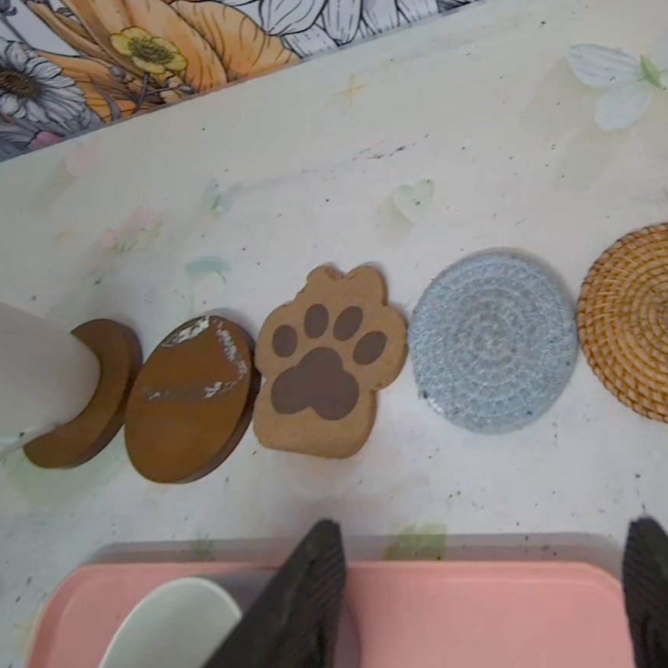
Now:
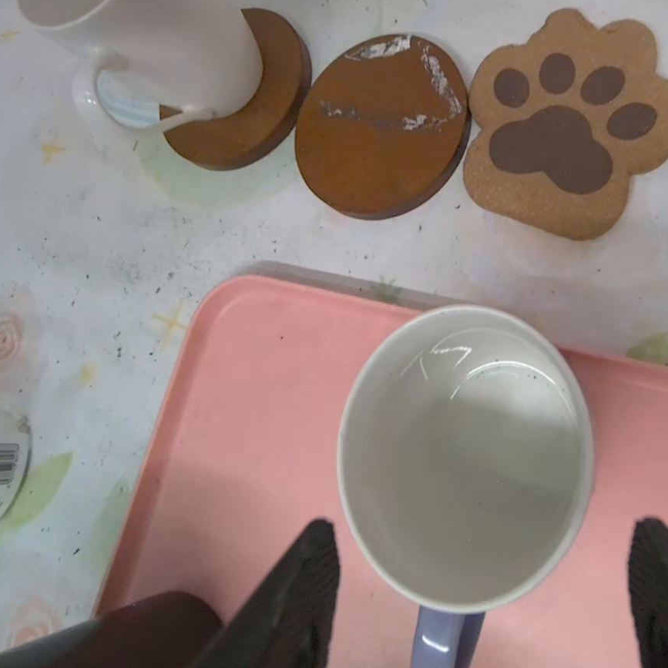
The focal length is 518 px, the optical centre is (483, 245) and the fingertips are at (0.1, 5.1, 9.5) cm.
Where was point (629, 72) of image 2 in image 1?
[365, 307]
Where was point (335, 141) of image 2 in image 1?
[153, 421]
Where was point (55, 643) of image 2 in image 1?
out of view
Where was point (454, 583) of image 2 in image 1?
out of view
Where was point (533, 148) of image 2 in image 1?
[301, 388]
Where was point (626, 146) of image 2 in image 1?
[367, 369]
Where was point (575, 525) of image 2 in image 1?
out of view
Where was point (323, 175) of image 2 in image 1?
[146, 454]
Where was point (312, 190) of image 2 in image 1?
[138, 470]
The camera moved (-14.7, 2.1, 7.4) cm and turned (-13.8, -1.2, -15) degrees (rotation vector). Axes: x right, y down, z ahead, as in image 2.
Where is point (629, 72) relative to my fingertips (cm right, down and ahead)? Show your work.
In image 1: (365, 307)
Lens distortion: small
Corrected for the turn = (365, 307) rotated by (13.8, 1.2, 15) degrees = (380, 152)
Parallax in x = 380 - 629 = -249 px
Pixels from centre = 380 - 483 = -103 px
Depth = (focal length * move right - pixels from centre * move ahead) / parallax = (518 * (-14.7) - (-103) * 7.4) / (-249) = (-7614.6 - (-762.2)) / (-249) = -6852.4 / (-249) = 27.5 cm
Right of the camera: about 7.7 cm
Down from the camera: about -8.6 cm
From the fingertips = (right, down, depth) - fingertips = (7.7, -8.6, 27.5) - (0.1, 5.1, 9.5) = (7.6, -13.7, 18.0) cm
Would the fingertips close on that exact spot? no
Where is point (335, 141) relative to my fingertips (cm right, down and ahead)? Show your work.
In image 1: (153, 421)
Lens distortion: small
Corrected for the turn = (153, 421) rotated by (13.8, 1.2, 15) degrees = (161, 206)
Parallax in x = 161 - 335 = -174 px
Pixels from centre = 161 - 483 = -322 px
Depth = (focal length * move right - pixels from centre * move ahead) / parallax = (518 * (-14.7) - (-322) * 7.4) / (-174) = (-7614.6 - (-2382.8)) / (-174) = -5231.8 / (-174) = 30.1 cm
Right of the camera: about -8.6 cm
Down from the camera: about -5.6 cm
From the fingertips = (right, down, depth) - fingertips = (-8.6, -5.6, 30.1) - (0.1, 5.1, 9.5) = (-8.7, -10.7, 20.6) cm
Would the fingertips close on that exact spot? no
